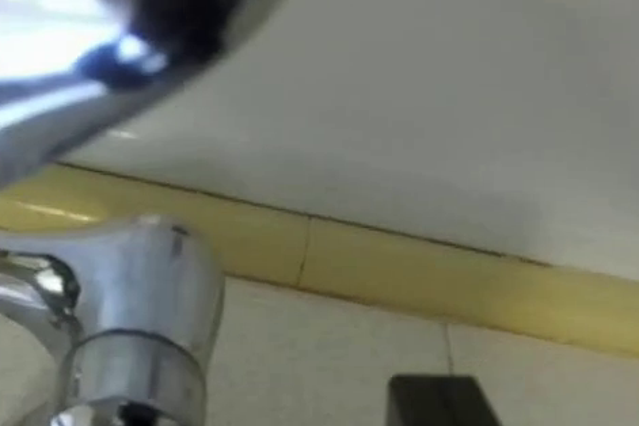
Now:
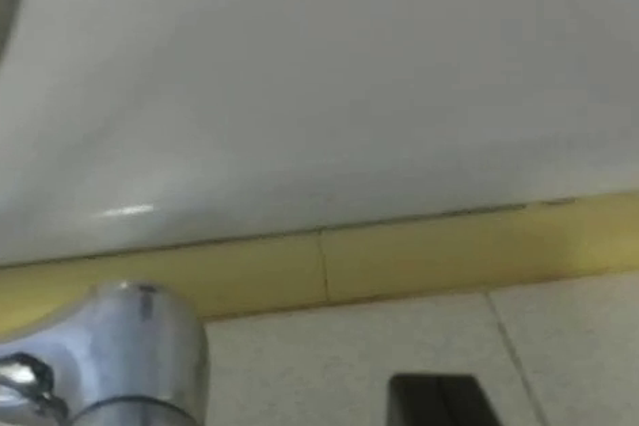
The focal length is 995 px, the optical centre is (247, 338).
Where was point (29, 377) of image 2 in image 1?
[57, 287]
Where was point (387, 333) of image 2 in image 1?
[344, 332]
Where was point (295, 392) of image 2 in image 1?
[245, 362]
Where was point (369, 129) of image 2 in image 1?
[393, 138]
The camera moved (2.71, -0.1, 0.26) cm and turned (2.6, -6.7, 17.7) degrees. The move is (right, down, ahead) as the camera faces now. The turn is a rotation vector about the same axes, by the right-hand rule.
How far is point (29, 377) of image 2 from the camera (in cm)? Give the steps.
Same point in image 1: (57, 287)
Lens distortion: small
Without the rotation = (57, 287) rotated by (-2.6, 6.7, -17.7) degrees = (174, 374)
Shift in x = 174 − 29 = 145 px
Pixels from centre = 174 − 247 = -73 px
Depth = (focal length × move right − pixels from centre × move ahead) ÷ shift = (995 × 2.71 − (-73) × 0.26) ÷ 145 = (2696.45 − (-18.98)) ÷ 145 = 2715.43 ÷ 145 = 18.7 cm
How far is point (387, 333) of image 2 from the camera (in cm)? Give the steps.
Same point in image 1: (344, 332)
Lens distortion: small
Without the rotation = (344, 332) rotated by (-2.6, 6.7, -17.7) degrees = (462, 329)
Shift in x = 462 − 387 = 75 px
Pixels from centre = 462 − 247 = 215 px
Depth = (focal length × move right − pixels from centre × move ahead) ÷ shift = (995 × 2.71 − 215 × 0.26) ÷ 75 = (2696.45 − 55.9) ÷ 75 = 2640.55 ÷ 75 = 35.2 cm
